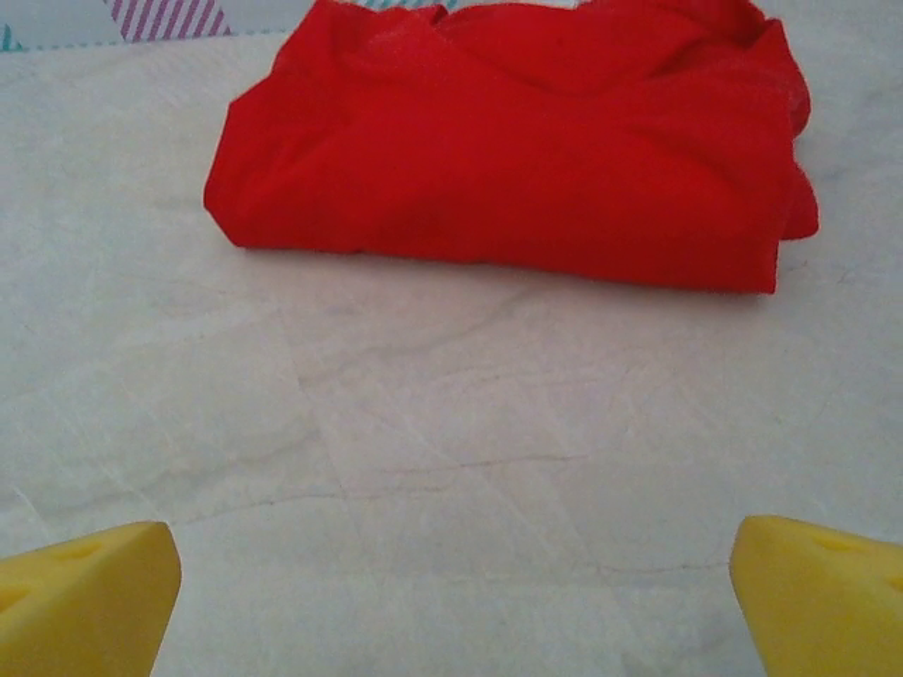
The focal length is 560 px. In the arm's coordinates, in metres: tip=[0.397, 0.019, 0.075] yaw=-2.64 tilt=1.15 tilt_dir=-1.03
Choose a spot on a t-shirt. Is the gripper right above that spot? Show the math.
T-shirt: pixel (508, 141)
Going straight down, the gripper lands at: (473, 633)
Offset right in the image ≈ 0.020 m
Offset up in the image ≈ 0.146 m
Image right, in the arm's axes = (cos(yaw), sin(yaw)) = (cos(-2.64), sin(-2.64)) = (-0.877, -0.481)
Image up, in the arm's axes = (-sin(yaw), cos(yaw)) = (0.481, -0.877)
Move = offset right · image right + offset up · image up = 0.020 · (-0.877, -0.481) + 0.146 · (0.481, -0.877) = (0.053, -0.138) m
Goal = tip + move = (0.397, 0.019) + (0.053, -0.138) = (0.450, -0.119) m
Length of the move = √(0.053² + (-0.138)²) = 0.148 m
Lined up (within 0.02 m)? 0.148 ≥ 0.02, so no
